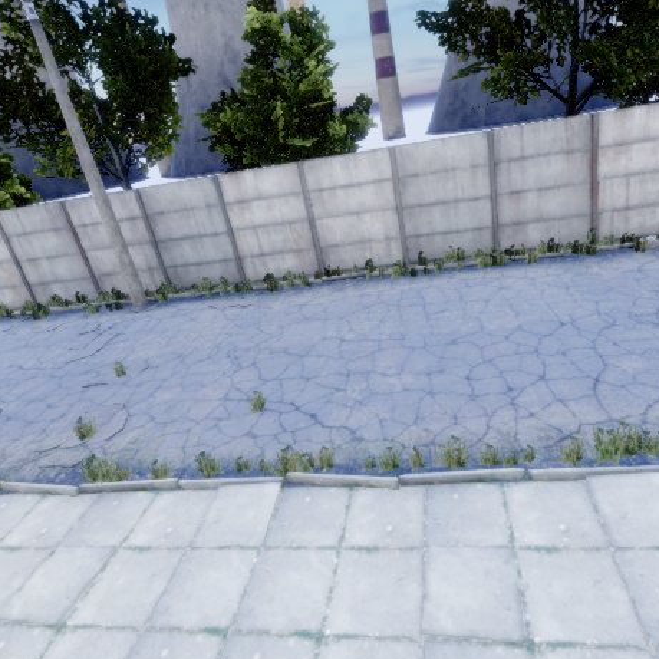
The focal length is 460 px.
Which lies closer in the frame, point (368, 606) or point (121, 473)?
point (368, 606)

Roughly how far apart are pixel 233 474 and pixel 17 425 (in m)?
5.74

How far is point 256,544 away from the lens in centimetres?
593

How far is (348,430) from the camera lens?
765cm

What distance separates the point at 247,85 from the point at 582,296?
495 inches

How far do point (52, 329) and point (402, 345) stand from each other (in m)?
12.1

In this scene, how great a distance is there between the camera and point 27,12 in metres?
12.8

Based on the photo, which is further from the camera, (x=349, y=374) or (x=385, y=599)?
(x=349, y=374)

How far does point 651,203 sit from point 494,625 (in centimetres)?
1320

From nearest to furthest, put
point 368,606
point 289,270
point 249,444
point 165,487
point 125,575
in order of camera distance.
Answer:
point 368,606, point 125,575, point 165,487, point 249,444, point 289,270

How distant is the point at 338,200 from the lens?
14587 millimetres

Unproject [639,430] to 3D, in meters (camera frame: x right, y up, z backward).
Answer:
(4.39, -1.41, -6.21)

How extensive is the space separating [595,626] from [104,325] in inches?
582

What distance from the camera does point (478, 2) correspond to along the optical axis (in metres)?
13.9

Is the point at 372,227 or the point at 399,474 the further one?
the point at 372,227

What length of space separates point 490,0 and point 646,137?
77.4 m

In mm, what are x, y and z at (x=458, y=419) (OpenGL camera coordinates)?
(2090, -1431, -7270)

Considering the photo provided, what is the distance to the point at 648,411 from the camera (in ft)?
21.3

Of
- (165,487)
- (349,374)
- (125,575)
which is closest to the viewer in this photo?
(125,575)

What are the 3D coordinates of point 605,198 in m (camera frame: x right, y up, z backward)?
(8.23, 3.91, -12.89)

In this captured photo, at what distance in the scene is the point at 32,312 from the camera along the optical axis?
57.8ft

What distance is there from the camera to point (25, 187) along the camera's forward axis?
979 inches

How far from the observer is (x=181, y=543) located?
20.5 ft
